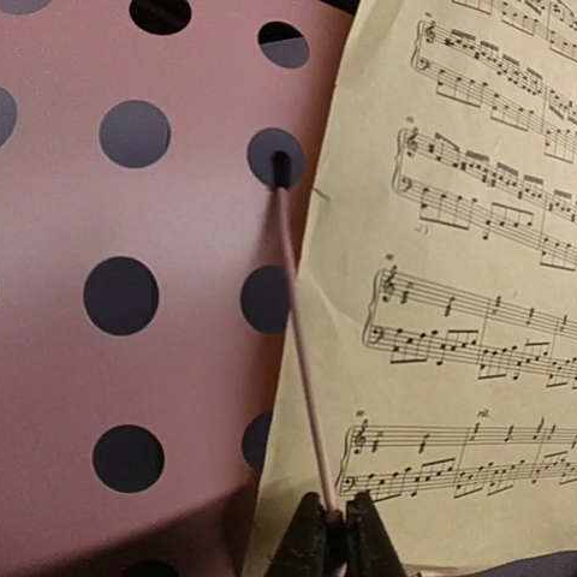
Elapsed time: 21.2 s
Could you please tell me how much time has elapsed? 21.2 seconds
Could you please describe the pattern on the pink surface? It has rows of dark, round holes spaced across it.
Is the pale-yellow page seen at (503, 301) higher or lower than the gripper's aim point in the wrist camera, and by what distance? Use a full sentence. To line the gripper up with the pale-yellow page seen at (503, 301) in its own frame, it must move 3.2 centimeters up.
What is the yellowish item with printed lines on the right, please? A sheet of music
How far to go forward till I'm level with the pale-yellow page seen at (503, 301)? Use a full sentence. Depth-wise, along the approach, the pale-yellow page seen at (503, 301) lies in front of the fingers by 5.8 centimeters.
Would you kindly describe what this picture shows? A thin pinkish rod extends from a dark gripper at the bottom, across a yellowish sheet of music and a pink panel with round holes.
